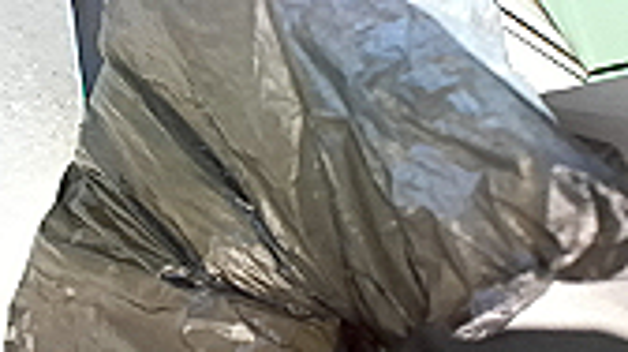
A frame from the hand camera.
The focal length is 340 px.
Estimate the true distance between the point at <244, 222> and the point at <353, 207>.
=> Approx. 0.045 m
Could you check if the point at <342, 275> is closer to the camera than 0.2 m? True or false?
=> True
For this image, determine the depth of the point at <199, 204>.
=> Approx. 0.143 m
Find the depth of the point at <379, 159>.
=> Approx. 0.121 m
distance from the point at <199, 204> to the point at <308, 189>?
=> Approx. 0.049 m
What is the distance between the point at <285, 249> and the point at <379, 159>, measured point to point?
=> Approx. 0.050 m
